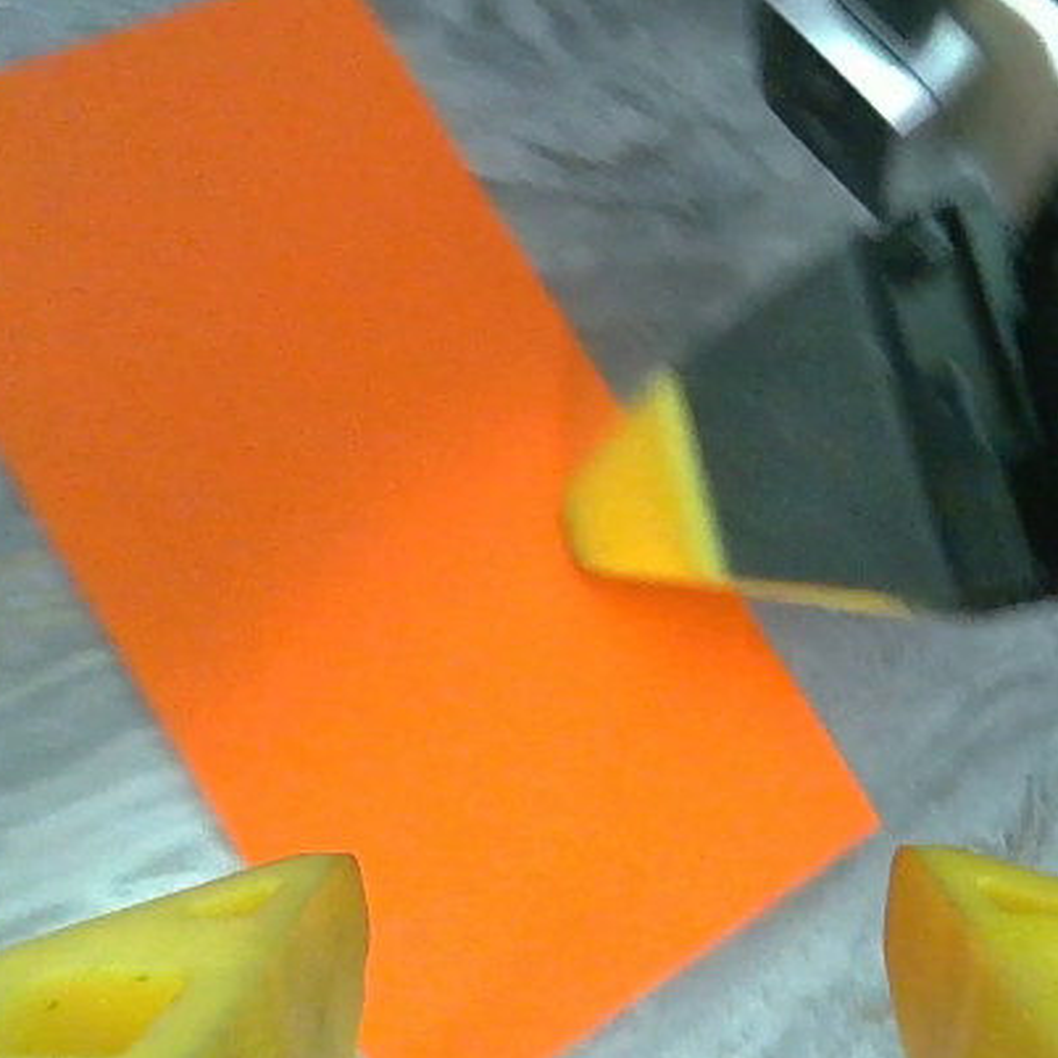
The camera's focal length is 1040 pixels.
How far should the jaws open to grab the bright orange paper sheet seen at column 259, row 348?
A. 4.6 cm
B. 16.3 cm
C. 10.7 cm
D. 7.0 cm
C. 10.7 cm
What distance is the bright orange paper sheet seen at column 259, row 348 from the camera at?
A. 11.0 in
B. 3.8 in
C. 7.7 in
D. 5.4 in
C. 7.7 in
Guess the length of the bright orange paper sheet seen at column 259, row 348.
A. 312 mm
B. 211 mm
B. 211 mm
